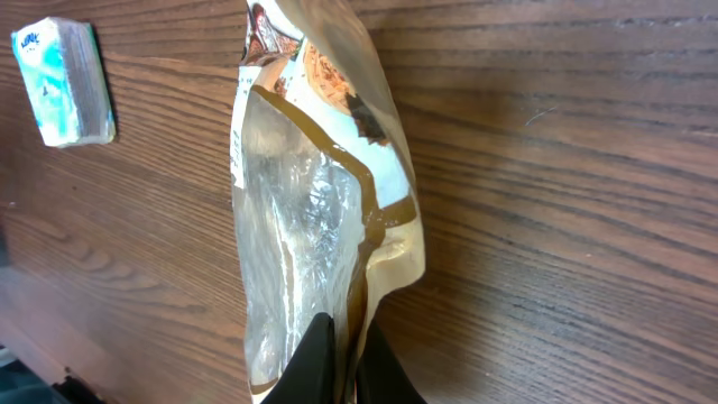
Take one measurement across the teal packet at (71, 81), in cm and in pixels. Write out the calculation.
True span ≈ 5.2 cm
Edge pixels: (28, 93), (102, 73)
Apparent span = √((102 − 28)² + (93 − 73)²) = 77 px
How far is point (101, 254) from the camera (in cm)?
31.1
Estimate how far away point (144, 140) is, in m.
0.241
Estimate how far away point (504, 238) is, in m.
0.146
